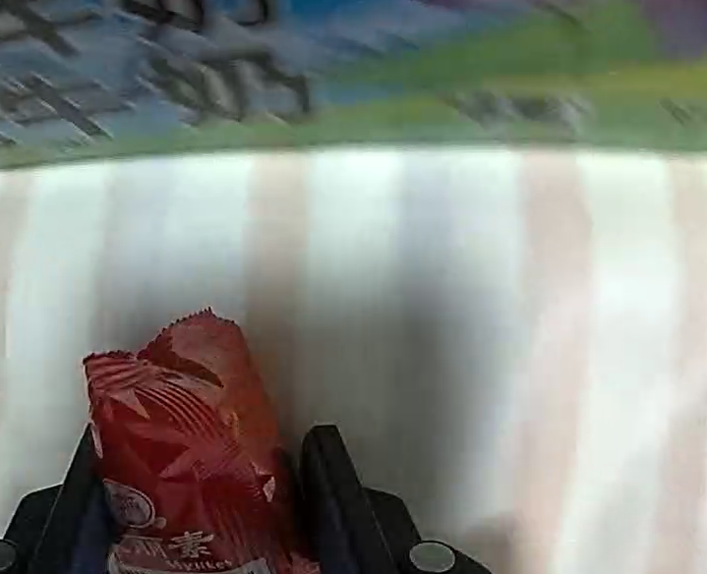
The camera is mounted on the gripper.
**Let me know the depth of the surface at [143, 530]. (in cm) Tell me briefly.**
It's 10.1 centimetres away.

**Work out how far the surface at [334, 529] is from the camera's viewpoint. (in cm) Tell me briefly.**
Somewhere near 9.1 centimetres.

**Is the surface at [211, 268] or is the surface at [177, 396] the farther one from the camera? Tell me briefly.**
The surface at [211, 268], I'd say.

